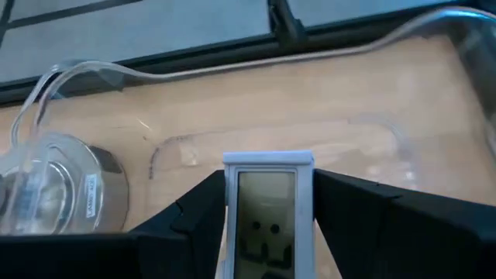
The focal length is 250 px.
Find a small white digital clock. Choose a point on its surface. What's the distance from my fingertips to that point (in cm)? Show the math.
Where the fingertips would meet: pixel (271, 181), depth ≈ 10.9 cm
Small white digital clock: pixel (271, 233), depth ≈ 9.1 cm
Ahead = object depth − fingertip depth = 9.1 − 10.9 = -1.8 cm
Right of the fingertips ≈ -0.2 cm
Down from the fingertips ≈ 1.6 cm
Distance = √(ahead² + right² + down²) = √((-1.8)² + (-0.2)² + 1.6²) = 2.4 cm
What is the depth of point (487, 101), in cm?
20.8
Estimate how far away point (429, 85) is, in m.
0.22
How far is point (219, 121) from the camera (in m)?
0.24
